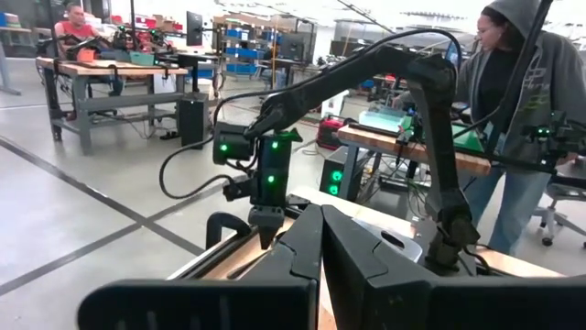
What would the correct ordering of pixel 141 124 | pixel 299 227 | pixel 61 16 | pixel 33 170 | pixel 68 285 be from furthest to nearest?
pixel 141 124, pixel 61 16, pixel 33 170, pixel 68 285, pixel 299 227

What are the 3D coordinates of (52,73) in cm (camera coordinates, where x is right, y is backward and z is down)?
(-241.4, -292.3, -93.2)

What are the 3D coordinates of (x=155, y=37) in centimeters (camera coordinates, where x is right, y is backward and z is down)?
(-182.6, -384.9, -170.2)

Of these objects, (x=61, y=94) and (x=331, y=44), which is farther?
(x=331, y=44)

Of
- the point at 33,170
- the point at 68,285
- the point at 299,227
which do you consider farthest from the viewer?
the point at 33,170

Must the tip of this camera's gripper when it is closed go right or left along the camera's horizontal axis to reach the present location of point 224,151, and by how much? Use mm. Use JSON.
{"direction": "left", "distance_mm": 129}

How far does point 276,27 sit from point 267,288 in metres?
5.68

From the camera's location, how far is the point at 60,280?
152.7cm

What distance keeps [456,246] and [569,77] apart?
3.579ft

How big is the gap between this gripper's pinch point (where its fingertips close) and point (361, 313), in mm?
48

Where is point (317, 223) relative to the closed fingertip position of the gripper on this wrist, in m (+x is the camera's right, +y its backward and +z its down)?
(-0.004, 0.022, -0.003)

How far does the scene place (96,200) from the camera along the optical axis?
225.3 centimetres

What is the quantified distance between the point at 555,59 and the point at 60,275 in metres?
2.51

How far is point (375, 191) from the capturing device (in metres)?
2.68

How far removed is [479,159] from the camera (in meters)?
1.40

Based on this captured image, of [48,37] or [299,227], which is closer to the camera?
[299,227]

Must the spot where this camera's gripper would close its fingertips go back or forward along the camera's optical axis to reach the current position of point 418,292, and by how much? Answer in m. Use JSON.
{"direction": "back", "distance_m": 0.069}

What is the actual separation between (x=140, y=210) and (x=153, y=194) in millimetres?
263

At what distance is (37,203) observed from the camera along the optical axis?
6.933 ft

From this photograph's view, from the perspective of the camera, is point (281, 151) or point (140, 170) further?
point (140, 170)

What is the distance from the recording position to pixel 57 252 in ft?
5.58

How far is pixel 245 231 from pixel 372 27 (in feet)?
16.03

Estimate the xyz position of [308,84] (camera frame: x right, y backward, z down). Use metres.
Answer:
(0.021, -0.474, -0.132)

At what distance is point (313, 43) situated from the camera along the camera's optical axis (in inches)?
198.08

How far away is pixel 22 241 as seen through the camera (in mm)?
1744

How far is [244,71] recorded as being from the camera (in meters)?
5.72

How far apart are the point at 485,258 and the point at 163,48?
4.38 m
